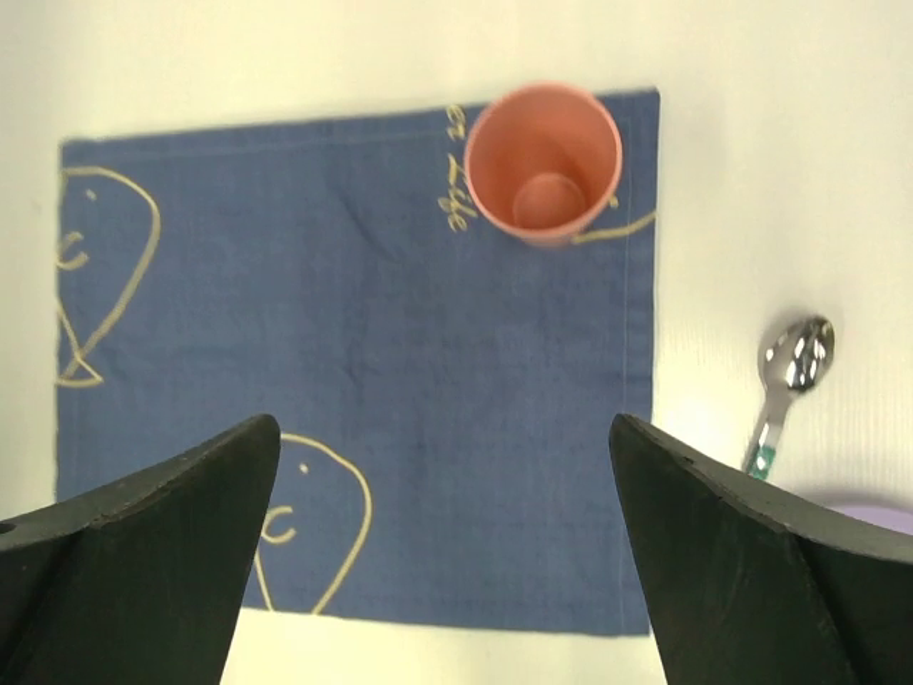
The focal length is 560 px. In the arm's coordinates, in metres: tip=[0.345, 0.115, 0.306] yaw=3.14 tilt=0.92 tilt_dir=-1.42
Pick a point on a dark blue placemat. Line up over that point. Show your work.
Dark blue placemat: pixel (308, 274)
Where the gripper would land: (520, 385)
Offset right in the picture ~ -0.178 m
Offset up in the picture ~ 0.091 m
Picture right, in the arm's axes = (cos(yaw), sin(yaw)) = (cos(3.14), sin(3.14)) = (-1.000, 0.002)
Picture up, in the arm's axes = (-sin(yaw), cos(yaw)) = (-0.002, -1.000)
Move = offset right * picture right + offset up * picture up = -0.178 * (-1.000, 0.002) + 0.091 * (-0.002, -1.000) = (0.178, -0.091) m
Target = tip + move = (0.345, 0.115) + (0.178, -0.091) = (0.523, 0.024) m
Distance to move = sqrt(0.178**2 + (-0.091)**2) = 0.200 m
Already lined up (within 0.02 m)? 0.200 >= 0.02, so no
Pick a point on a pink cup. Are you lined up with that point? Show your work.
Pink cup: pixel (544, 149)
Where the gripper would land: (520, 385)
Offset right in the picture ~ 0.021 m
Offset up in the picture ~ 0.165 m
Picture right, in the arm's axes = (cos(yaw), sin(yaw)) = (cos(3.14), sin(3.14)) = (-1.000, 0.002)
Picture up, in the arm's axes = (-sin(yaw), cos(yaw)) = (-0.002, -1.000)
Move = offset right * picture right + offset up * picture up = 0.021 * (-1.000, 0.002) + 0.165 * (-0.002, -1.000) = (-0.021, -0.165) m
Target = tip + move = (0.345, 0.115) + (-0.021, -0.165) = (0.324, -0.050) m
Distance to move = sqrt((-0.021)**2 + (-0.165)**2) = 0.166 m
Lined up (within 0.02 m)? 0.166 >= 0.02, so no
